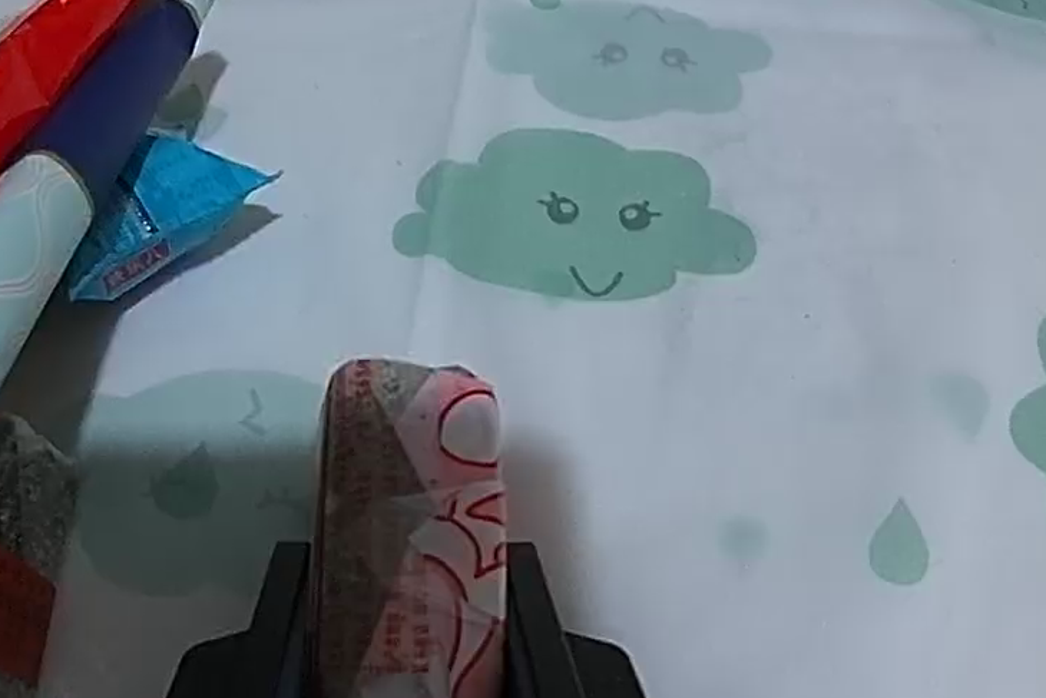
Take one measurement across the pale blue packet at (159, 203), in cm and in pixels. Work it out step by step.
Physical size: about 3.7 cm
Endpoints: (67, 287), (215, 154)
Size in pixels = sqrt((215 - 67)^2 + (287 - 154)^2) = 199 px
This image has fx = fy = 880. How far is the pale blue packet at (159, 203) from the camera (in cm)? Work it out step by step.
Distance = focal length * physical size / size in pixels = 880 * 3.7 / 199 = 16.4 cm
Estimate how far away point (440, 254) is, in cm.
16.6
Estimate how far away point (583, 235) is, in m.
0.164
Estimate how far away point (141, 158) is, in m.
0.157
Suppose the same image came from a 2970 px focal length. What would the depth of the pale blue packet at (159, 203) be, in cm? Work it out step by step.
Distance = focal length * physical size / size in pixels = 2970 * 3.7 / 199 = 55.2 cm
